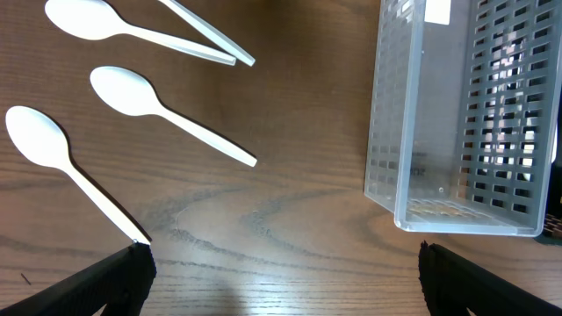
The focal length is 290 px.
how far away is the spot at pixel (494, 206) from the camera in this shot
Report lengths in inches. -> 10
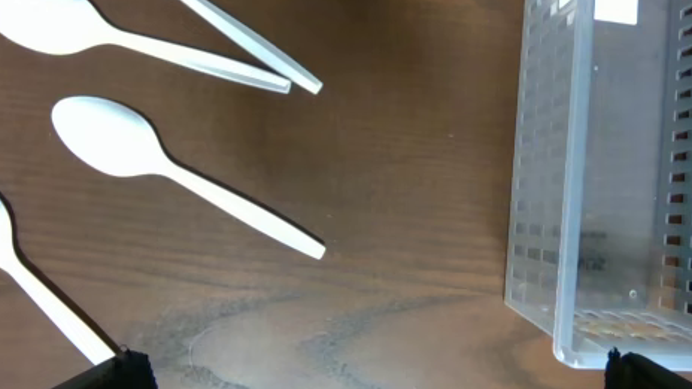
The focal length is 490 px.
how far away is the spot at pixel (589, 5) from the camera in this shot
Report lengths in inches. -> 9
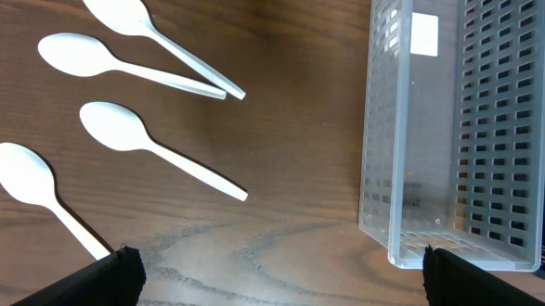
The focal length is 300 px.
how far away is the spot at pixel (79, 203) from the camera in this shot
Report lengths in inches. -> 11
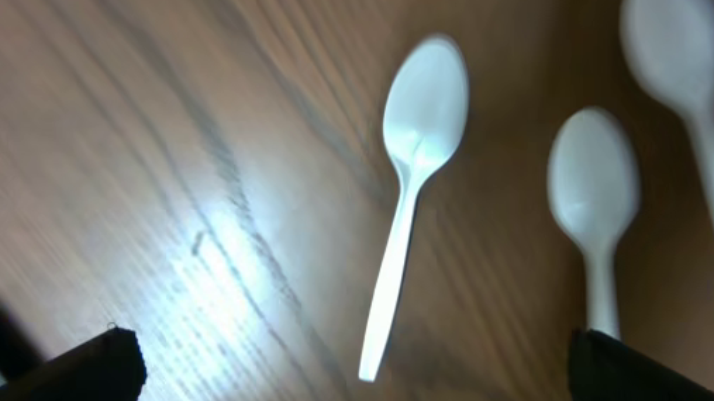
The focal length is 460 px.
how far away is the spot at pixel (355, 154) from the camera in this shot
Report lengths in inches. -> 9
